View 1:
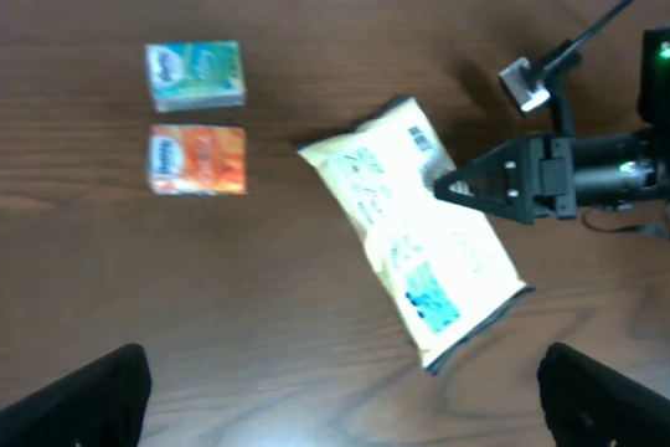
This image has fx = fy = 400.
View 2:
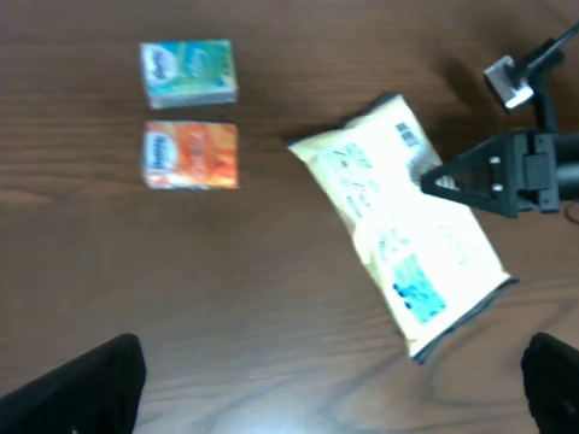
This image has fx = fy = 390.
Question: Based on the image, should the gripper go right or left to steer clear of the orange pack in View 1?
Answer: Right.

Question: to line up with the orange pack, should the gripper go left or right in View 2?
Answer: Left.

